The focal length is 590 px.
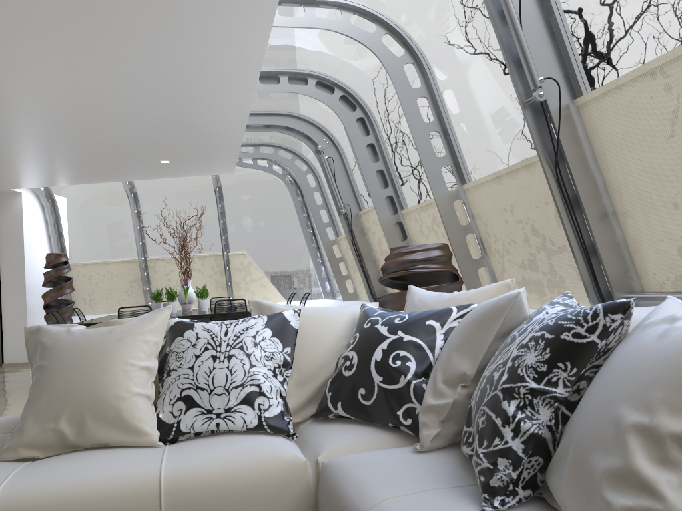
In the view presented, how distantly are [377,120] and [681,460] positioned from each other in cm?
556

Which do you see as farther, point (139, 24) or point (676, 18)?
point (139, 24)

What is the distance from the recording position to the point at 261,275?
11135mm

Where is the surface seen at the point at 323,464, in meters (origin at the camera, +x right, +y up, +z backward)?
(-0.06, -0.65, -1.84)

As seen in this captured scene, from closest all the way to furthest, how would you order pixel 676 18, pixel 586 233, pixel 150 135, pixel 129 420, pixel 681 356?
pixel 681 356, pixel 129 420, pixel 676 18, pixel 586 233, pixel 150 135

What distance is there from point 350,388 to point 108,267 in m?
9.95

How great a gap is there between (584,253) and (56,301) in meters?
9.02

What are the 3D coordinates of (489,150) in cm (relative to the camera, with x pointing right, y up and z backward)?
(110, 78, -436)

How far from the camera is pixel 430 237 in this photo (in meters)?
5.78

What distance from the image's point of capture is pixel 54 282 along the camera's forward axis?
988cm

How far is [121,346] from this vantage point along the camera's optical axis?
7.14 feet

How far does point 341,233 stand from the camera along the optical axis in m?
9.20

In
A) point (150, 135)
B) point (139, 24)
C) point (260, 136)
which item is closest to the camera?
point (139, 24)

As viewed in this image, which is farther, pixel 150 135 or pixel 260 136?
pixel 260 136

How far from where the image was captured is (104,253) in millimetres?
11092

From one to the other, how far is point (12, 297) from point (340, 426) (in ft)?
31.1

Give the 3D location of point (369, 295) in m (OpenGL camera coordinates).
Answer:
(0.37, -0.52, -7.81)

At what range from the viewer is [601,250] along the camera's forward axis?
3.25 metres

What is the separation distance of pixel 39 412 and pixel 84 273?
979cm

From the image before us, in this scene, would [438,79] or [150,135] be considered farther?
[150,135]

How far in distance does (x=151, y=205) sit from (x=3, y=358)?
3546 millimetres

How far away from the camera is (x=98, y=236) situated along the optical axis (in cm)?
1101

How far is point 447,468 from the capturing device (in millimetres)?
1590
